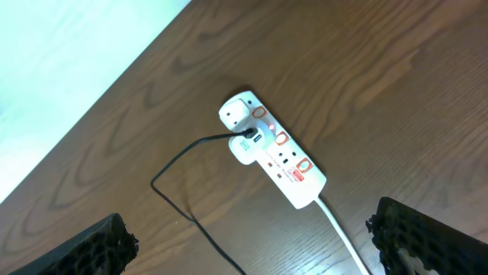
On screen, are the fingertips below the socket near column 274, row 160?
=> yes
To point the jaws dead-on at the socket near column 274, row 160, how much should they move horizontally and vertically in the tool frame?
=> 5.0cm right, then 12.4cm down
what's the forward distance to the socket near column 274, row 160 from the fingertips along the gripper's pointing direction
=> 26.7cm
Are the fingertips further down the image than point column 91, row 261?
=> no
